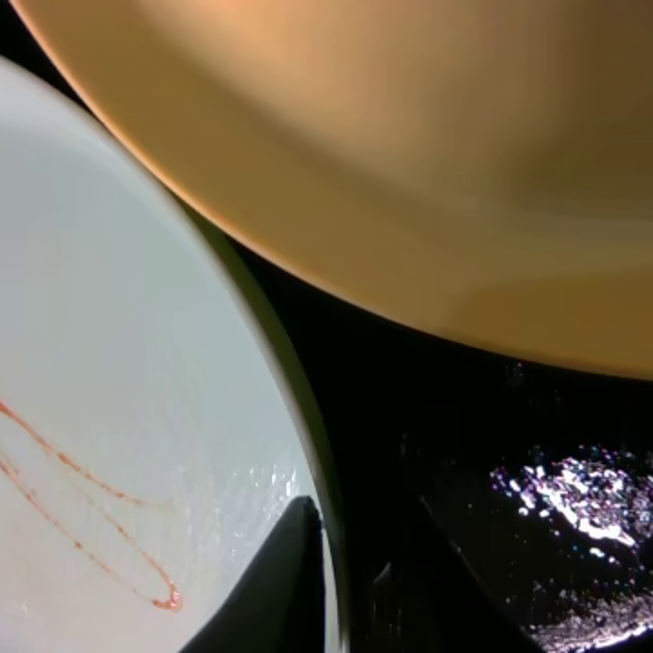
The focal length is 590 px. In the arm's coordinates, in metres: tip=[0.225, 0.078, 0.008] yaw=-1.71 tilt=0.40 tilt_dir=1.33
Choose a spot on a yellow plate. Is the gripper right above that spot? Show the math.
Yellow plate: at (526, 164)
Where the gripper would land: (378, 473)
Gap right in the picture: about 0.021 m
Gap up in the picture: about 0.058 m
Picture right, in the arm's axes = (cos(yaw), sin(yaw)) = (cos(-1.71), sin(-1.71)) = (-0.139, -0.990)
Picture up, in the arm's axes = (-sin(yaw), cos(yaw)) = (0.990, -0.139)
Move = gap right * picture right + gap up * picture up = 0.021 * (-0.139, -0.990) + 0.058 * (0.990, -0.139) = (0.055, -0.029) m
New position = tip + move = (0.225, 0.078) + (0.055, -0.029) = (0.280, 0.049) m
Distance to move = sqrt(0.055^2 + (-0.029)^2) = 0.062 m
Lined up (within 0.02 m)? 0.062 >= 0.02, so no
